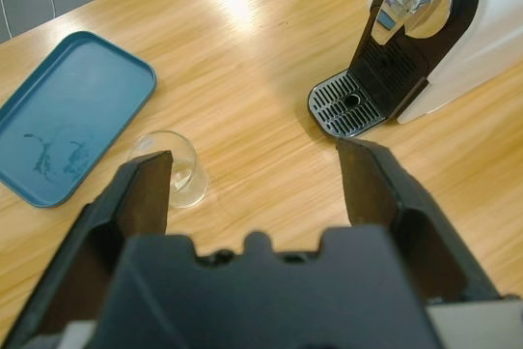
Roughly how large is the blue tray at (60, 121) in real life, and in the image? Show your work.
Actual size ≈ 24.2 cm
Edges: (7, 186), (118, 47)
Size in pixels = √((118 - 7)² + (186 - 47)²) = 178 px
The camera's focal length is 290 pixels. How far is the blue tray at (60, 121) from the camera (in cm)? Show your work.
Distance = focal length · actual size / size in pixels = 290 · 24.2 / 178 = 39.4 cm
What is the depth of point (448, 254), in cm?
6.6
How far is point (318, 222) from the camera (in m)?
0.342
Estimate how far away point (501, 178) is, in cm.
34.5
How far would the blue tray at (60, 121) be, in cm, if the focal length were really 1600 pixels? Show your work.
Distance = focal length · actual size / size in pixels = 1600 · 24.2 / 178 = 217.5 cm
